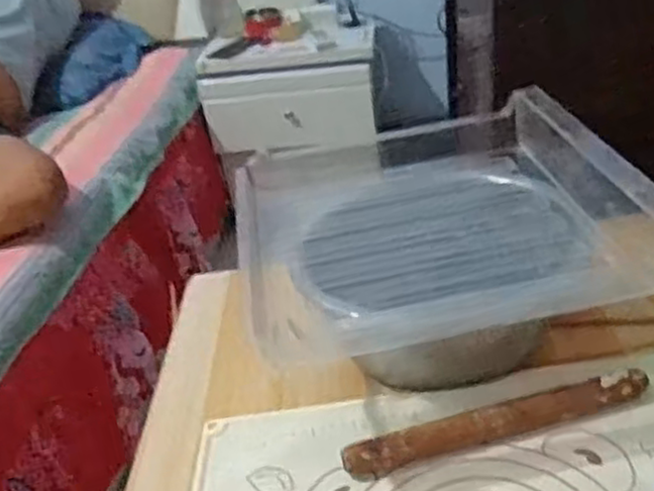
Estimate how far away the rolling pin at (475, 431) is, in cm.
64.2
